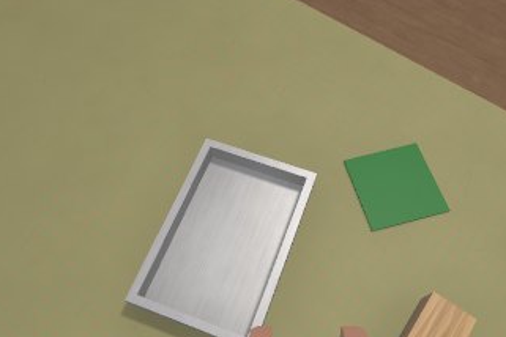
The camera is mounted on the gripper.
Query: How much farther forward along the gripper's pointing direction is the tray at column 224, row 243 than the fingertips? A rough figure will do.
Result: 21 cm or so.
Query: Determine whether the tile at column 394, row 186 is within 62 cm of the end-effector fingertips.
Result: yes
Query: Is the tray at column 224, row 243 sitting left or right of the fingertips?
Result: Should be left.
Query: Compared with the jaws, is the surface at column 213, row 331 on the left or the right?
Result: Confirmed: left.
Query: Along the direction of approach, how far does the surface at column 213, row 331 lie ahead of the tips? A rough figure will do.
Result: Estimated 15 cm.
